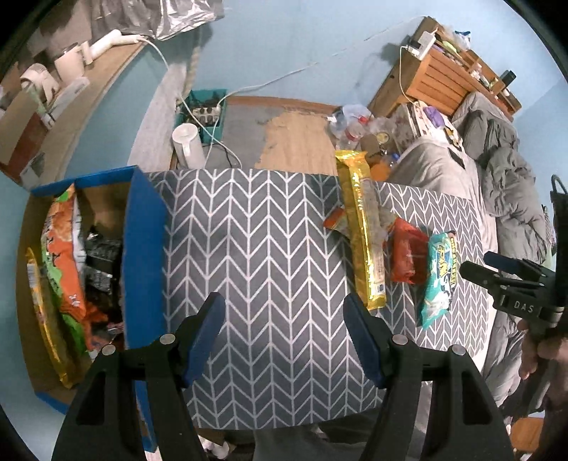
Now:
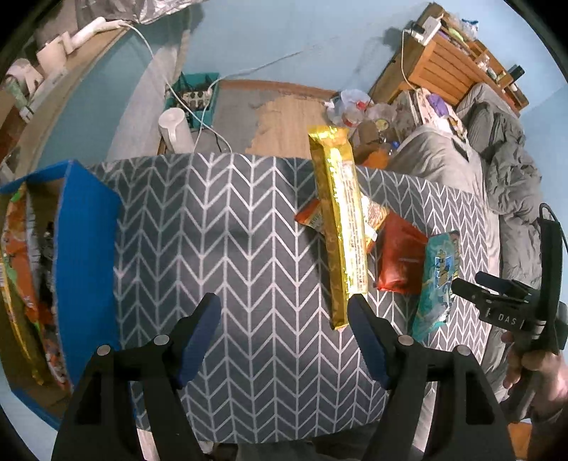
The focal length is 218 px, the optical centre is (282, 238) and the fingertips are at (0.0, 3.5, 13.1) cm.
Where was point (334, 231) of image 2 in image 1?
[358, 233]
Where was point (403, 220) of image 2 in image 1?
[408, 223]
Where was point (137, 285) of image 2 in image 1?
[186, 284]
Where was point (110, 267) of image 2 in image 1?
[160, 268]
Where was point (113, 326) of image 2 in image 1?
[163, 322]
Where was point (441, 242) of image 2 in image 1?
[440, 239]
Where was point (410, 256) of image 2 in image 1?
[416, 253]
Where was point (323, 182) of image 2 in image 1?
[349, 195]
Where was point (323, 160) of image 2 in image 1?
[348, 177]
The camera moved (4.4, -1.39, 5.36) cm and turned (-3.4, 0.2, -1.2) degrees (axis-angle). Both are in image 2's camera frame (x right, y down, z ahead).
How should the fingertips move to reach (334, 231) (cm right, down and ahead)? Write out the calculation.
In image 1: (358, 233)
Lens distortion: too large to triangulate
Depth ≈ 20.8 cm
Right of the camera = (x − centre x) × depth ÷ focal length = (334 − 282) × 20.8 ÷ 218 = 5.0 cm
Down from the camera = (y − centre y) × depth ÷ focal length = (231 − 238) × 20.8 ÷ 218 = -0.7 cm
From the fingertips = (right, down, depth) − fingertips = (5.0, -0.7, 20.8) − (0.0, 3.5, 13.1) = (5.0, -4.2, 7.7) cm
Between the fingers? no
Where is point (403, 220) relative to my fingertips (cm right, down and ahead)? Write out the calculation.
In image 1: (408, 223)
Lens distortion: too large to triangulate
Depth ≈ 25.9 cm
Right of the camera ≈ 16.2 cm
Down from the camera ≈ -2.5 cm
From the fingertips = (right, down, depth) − fingertips = (16.2, -2.5, 25.9) − (0.0, 3.5, 13.1) = (16.2, -6.0, 12.8) cm
Between the fingers? no
